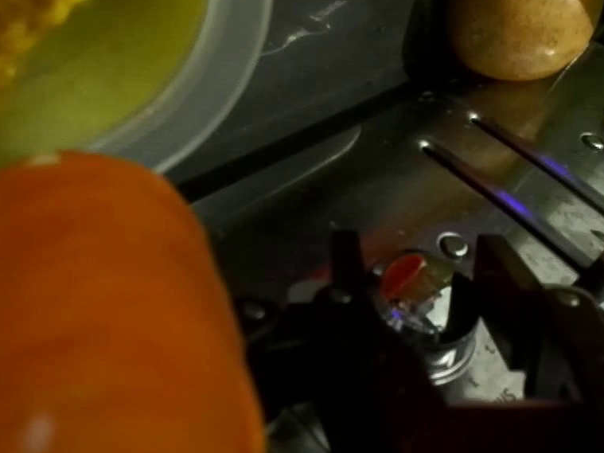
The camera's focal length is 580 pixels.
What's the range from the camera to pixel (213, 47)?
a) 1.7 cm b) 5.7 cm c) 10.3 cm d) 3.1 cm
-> c
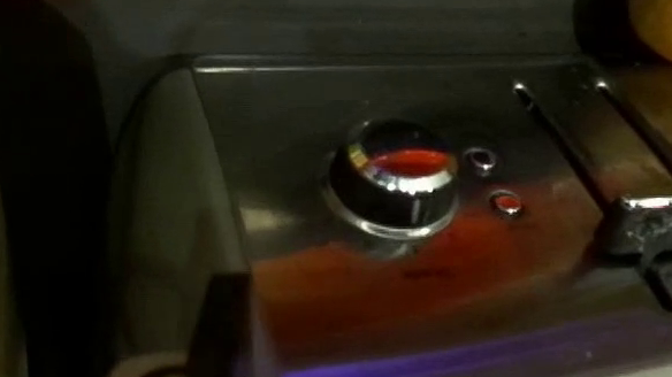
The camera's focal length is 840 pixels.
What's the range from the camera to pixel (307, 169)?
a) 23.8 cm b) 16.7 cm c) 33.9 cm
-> a
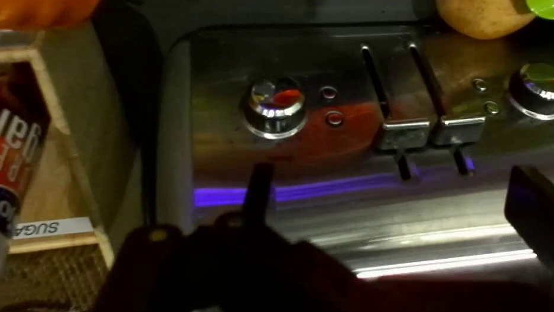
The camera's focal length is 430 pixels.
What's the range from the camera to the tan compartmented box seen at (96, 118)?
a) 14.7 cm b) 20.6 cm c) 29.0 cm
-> c
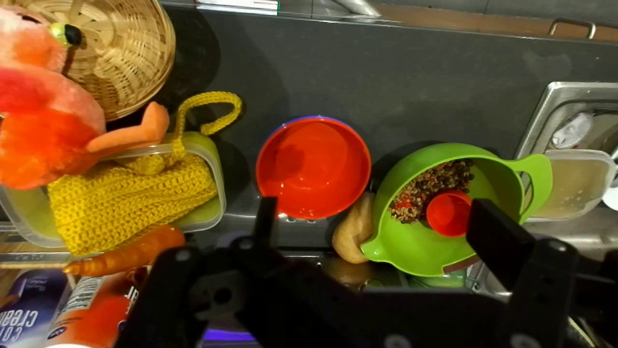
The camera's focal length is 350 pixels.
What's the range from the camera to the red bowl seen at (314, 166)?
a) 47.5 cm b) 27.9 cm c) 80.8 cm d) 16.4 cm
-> a
